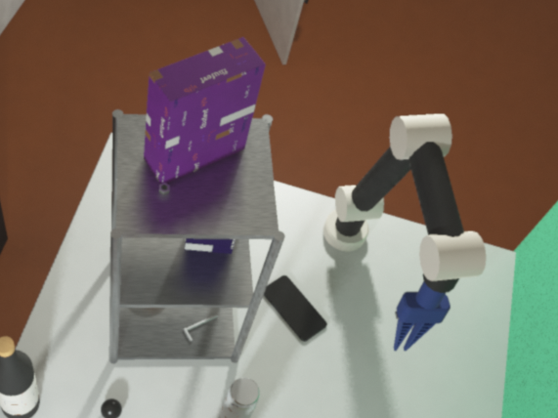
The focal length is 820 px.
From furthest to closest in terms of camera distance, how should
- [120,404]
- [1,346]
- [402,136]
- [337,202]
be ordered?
1. [337,202]
2. [120,404]
3. [402,136]
4. [1,346]

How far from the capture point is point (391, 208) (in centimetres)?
293.5

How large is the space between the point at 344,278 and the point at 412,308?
37.5cm

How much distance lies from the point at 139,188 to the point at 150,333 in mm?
515

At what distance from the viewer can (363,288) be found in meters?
1.875

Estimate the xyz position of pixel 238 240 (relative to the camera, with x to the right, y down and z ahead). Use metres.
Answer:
(-0.077, 0.061, 1.571)

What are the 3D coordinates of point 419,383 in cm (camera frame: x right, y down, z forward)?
(30.3, 37.6, 177.6)

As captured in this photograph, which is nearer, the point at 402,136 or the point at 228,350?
the point at 402,136

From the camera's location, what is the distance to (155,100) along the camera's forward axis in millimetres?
1169

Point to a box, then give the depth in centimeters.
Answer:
[200, 109], 118.8 centimeters

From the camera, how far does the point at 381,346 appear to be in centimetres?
180.6

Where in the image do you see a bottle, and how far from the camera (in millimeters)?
(14, 381), 1409 millimeters

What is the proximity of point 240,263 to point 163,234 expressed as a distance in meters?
0.314

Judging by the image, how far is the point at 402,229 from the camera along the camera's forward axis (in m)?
1.981

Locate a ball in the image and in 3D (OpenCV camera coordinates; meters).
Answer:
[111,409], at (-0.328, 0.394, 1.577)

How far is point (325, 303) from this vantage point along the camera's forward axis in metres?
1.838

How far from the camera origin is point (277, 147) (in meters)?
2.988

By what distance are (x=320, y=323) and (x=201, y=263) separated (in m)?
0.388

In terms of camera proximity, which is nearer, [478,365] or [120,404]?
[120,404]

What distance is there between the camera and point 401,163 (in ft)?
5.104

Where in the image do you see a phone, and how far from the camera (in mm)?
(294, 308), 1807 mm
